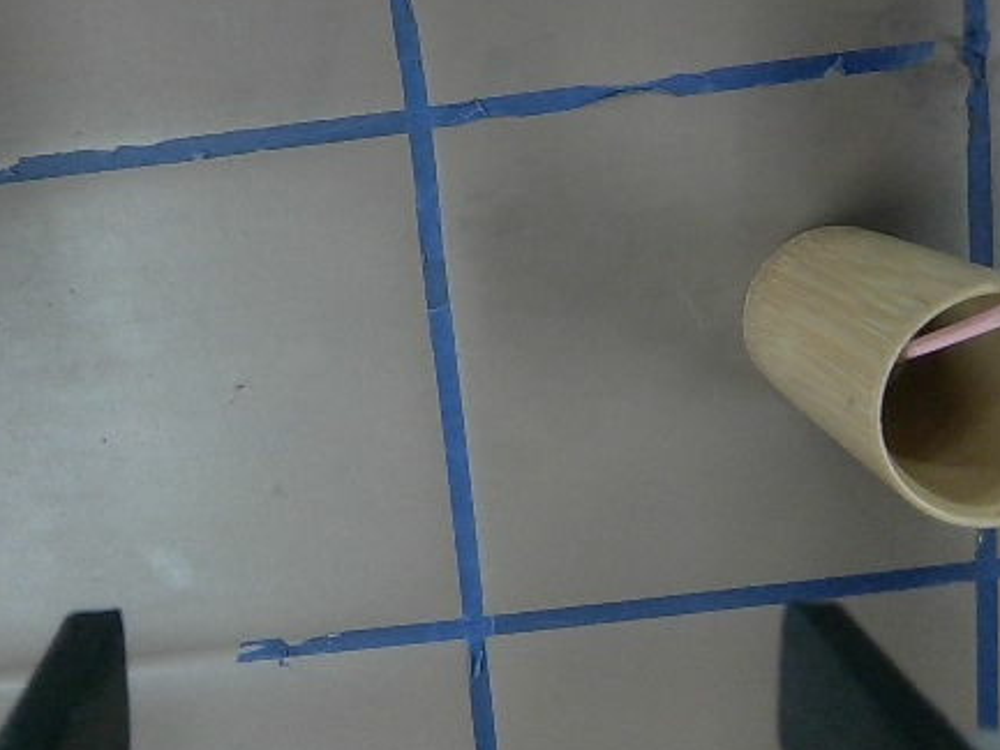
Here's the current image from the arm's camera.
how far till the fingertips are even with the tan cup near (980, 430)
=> 9.3 in
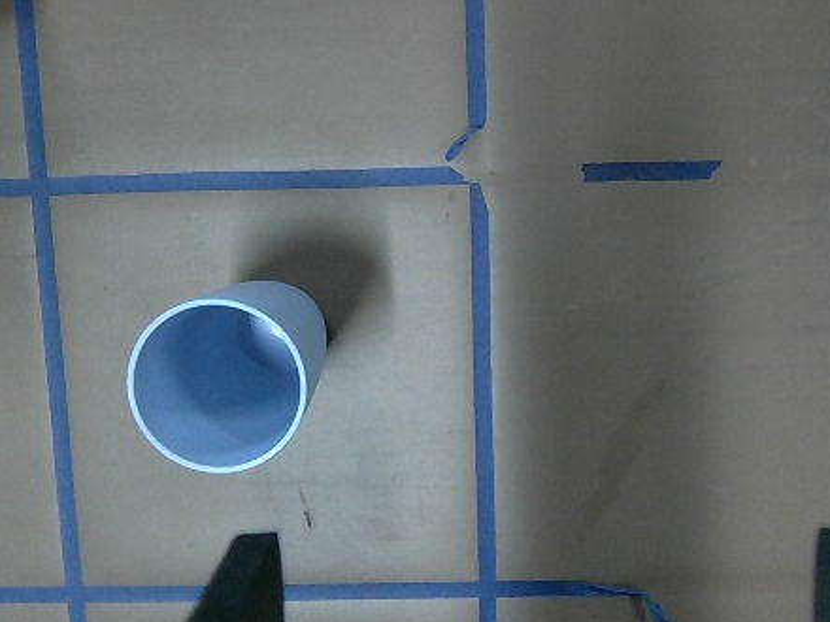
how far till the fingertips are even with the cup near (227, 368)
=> 12.1 in
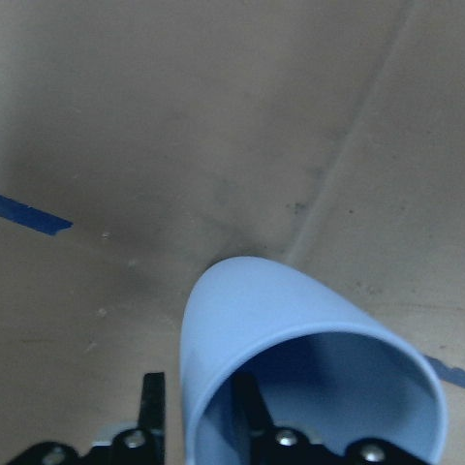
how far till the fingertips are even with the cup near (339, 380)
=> 0.9 in
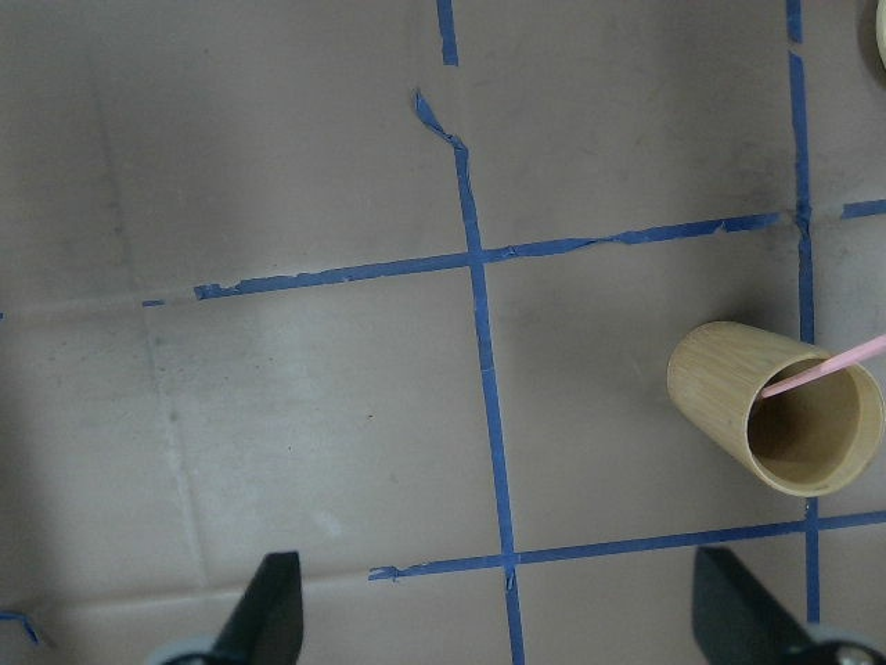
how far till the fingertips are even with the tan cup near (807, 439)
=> 9.5 in
